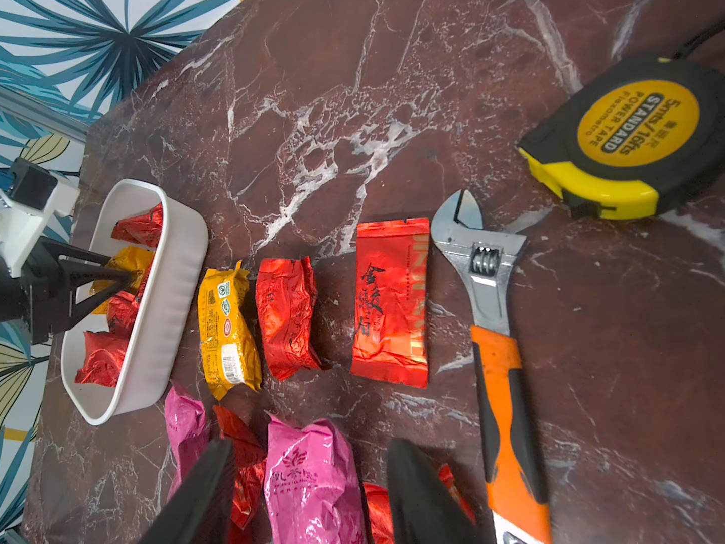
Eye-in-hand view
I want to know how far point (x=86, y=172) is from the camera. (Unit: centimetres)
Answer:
approx. 58.9 cm
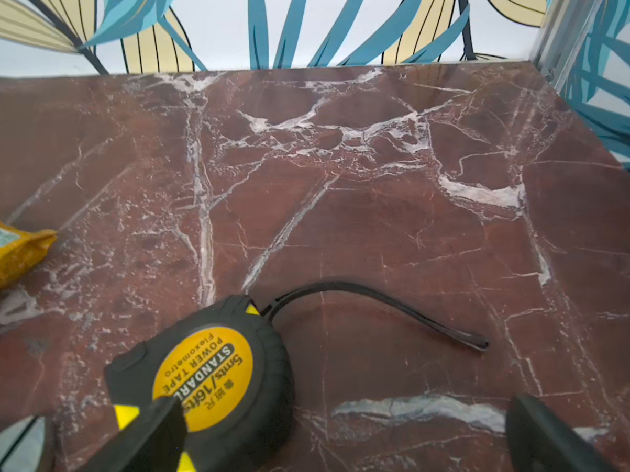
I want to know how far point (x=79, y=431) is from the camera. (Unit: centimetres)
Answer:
approx. 18.1 cm
